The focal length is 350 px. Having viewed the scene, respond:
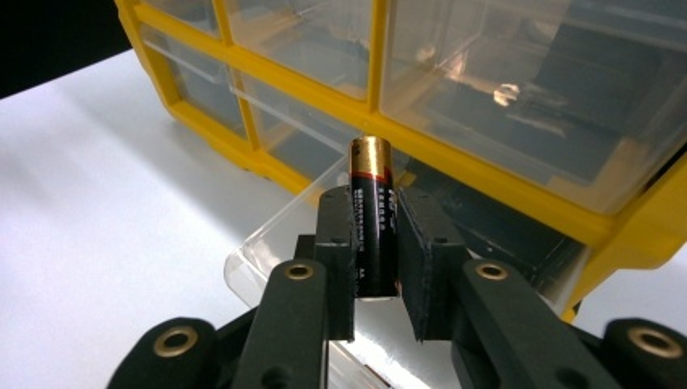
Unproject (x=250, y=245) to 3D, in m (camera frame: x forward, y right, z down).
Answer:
(0.155, -0.040, 0.022)

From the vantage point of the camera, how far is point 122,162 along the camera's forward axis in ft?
1.104

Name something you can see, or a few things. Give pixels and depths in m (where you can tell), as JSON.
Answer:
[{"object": "pulled-out clear drawer", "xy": [276, 235]}, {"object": "battery", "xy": [373, 222], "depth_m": 0.088}]

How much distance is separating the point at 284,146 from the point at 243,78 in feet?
0.200

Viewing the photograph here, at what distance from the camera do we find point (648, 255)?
0.123 m

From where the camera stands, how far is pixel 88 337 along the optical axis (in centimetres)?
22.9

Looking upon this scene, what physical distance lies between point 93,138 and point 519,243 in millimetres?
405

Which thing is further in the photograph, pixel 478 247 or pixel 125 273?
pixel 125 273

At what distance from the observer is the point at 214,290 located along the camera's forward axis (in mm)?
249

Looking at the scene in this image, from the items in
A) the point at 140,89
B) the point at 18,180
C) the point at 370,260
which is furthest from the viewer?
the point at 140,89

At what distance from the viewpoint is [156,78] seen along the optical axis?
1.098ft

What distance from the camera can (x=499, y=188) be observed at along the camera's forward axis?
157mm

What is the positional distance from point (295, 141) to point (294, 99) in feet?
0.173

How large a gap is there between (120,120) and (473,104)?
378mm

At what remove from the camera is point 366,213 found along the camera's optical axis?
0.089 m

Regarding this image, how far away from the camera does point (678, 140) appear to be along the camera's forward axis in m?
0.106

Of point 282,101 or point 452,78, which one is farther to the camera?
point 282,101

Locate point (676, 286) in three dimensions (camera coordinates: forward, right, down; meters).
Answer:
(0.248, 0.237, 0.064)
